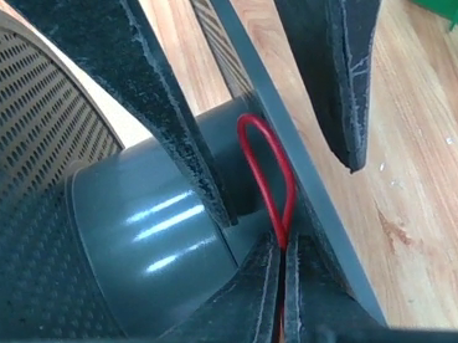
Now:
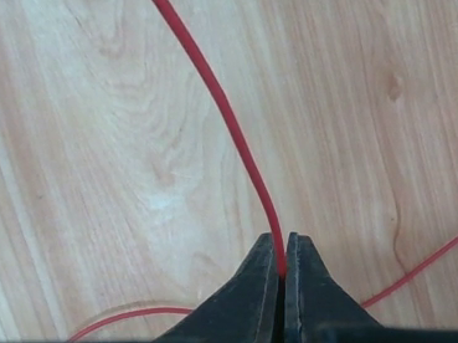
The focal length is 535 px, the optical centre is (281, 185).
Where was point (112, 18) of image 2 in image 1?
hidden
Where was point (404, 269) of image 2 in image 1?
out of view
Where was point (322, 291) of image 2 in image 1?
on the gripper
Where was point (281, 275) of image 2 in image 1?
on the gripper
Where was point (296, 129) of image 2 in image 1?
out of view
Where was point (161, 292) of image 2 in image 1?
out of view
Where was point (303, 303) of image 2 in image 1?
on the gripper
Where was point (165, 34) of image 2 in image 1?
out of view
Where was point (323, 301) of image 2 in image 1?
on the gripper
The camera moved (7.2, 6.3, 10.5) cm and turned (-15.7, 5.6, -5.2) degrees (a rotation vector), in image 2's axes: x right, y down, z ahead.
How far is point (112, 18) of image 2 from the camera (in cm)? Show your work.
Match in image 1: hidden, so can't triangulate
Depth ≈ 18.8 cm
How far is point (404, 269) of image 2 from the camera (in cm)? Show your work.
Match in image 1: out of view, so can't triangulate
Depth ≈ 20.3 cm
